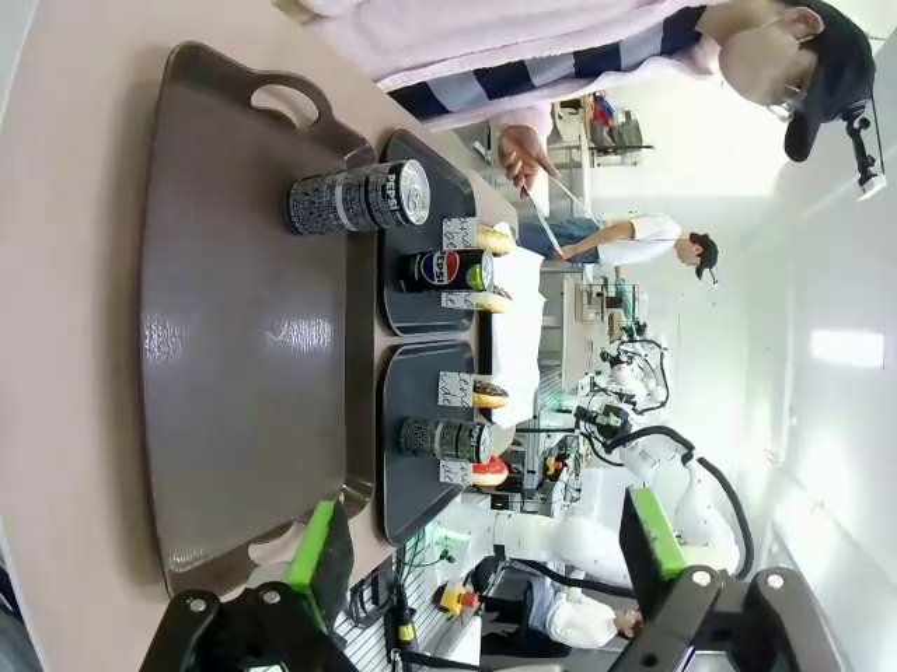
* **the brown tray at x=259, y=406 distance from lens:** 39.6 centimeters
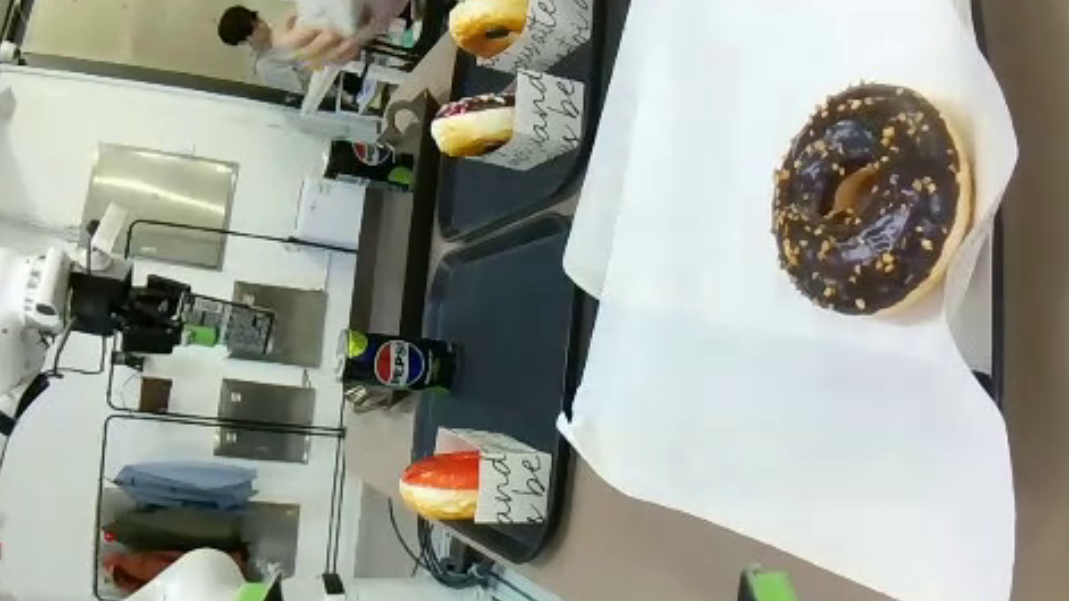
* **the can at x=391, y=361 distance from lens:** 77.2 centimeters
